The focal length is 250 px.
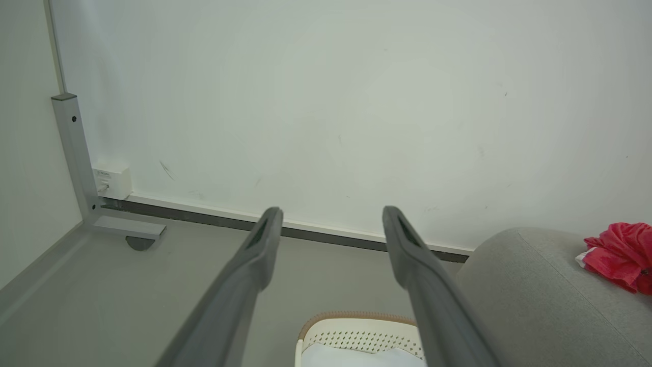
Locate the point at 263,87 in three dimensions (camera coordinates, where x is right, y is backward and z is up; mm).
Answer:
(-158, -618, 269)

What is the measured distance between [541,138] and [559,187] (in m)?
0.229

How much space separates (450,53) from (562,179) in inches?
23.85

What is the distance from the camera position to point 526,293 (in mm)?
500

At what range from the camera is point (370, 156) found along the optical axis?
28.67 inches

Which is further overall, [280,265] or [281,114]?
[280,265]

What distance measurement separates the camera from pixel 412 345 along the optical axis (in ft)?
1.708

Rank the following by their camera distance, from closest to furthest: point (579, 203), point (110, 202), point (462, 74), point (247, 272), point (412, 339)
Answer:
point (247, 272) → point (412, 339) → point (462, 74) → point (110, 202) → point (579, 203)

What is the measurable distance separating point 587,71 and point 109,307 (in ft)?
4.349

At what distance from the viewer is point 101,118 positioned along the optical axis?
62.8 cm

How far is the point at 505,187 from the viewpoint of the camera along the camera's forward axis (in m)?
0.808

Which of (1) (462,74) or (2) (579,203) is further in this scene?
(2) (579,203)

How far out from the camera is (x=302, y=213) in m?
0.818

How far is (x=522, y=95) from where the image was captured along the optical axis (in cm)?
65.9

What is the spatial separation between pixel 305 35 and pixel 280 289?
642 millimetres

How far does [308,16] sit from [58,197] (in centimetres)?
67.7

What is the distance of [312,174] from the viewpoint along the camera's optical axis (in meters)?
0.748

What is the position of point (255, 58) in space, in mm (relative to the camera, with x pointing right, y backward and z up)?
(-169, -585, 326)

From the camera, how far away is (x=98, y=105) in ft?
2.005

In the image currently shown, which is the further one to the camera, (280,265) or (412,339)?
(280,265)

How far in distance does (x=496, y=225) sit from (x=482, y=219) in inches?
2.60

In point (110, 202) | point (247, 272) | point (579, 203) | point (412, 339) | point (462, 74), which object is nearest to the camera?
point (247, 272)

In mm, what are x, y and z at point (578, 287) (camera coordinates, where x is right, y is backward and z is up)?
(474, -443, -174)
